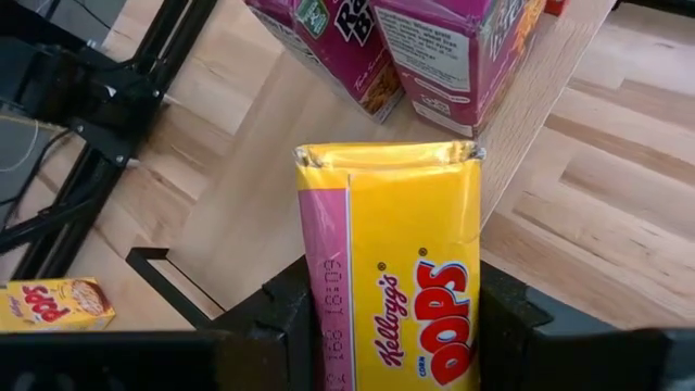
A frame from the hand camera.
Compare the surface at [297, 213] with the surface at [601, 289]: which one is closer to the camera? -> The surface at [297, 213].
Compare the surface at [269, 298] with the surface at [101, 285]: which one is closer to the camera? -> The surface at [269, 298].
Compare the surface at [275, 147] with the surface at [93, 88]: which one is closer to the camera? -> The surface at [275, 147].
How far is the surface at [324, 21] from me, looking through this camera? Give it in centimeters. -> 14.3 centimetres.
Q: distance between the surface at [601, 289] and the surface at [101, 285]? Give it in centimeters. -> 61.6 centimetres.
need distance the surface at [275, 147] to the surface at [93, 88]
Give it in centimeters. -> 35.0 centimetres.
